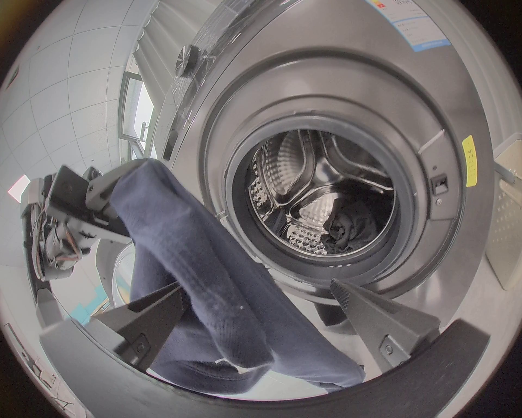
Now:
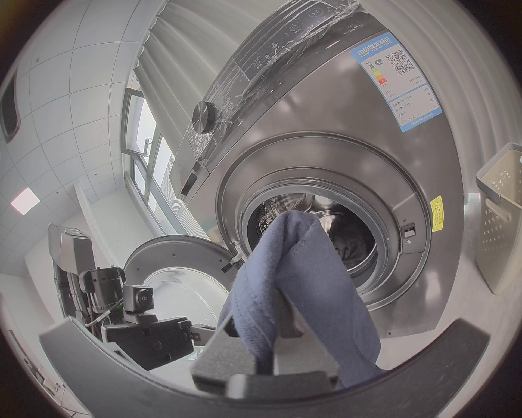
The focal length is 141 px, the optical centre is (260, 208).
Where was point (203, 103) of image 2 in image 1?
[188, 47]
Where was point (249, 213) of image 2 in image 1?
[233, 169]
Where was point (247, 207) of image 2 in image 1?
[232, 159]
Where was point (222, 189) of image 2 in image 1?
[204, 142]
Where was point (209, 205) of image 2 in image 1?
[191, 168]
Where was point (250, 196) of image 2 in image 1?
[235, 145]
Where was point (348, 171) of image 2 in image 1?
[359, 97]
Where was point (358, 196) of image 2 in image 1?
[374, 129]
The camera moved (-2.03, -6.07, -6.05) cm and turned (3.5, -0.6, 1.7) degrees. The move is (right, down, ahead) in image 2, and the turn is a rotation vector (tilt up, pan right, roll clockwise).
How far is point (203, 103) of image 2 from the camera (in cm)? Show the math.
Same point in image 1: (188, 47)
Lens distortion: too large to triangulate
Depth by eye ≈ 20.0 cm
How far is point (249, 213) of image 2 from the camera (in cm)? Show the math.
Same point in image 1: (233, 169)
Lens distortion: small
With the camera's turn undone = (233, 169) rotated by (-3.5, 0.6, -1.7) degrees = (234, 179)
Parallax in y = 179 - 213 = -34 px
Pixels from centre = 179 - 208 = -29 px
Depth = (focal length * move down - pixels from centre * move ahead) / parallax = (141 * (-6.07) - (-29) * (-6.05)) / (-34) = (-855.87 - 175.45) / (-34) = -1031.32 / (-34) = 30.3 cm
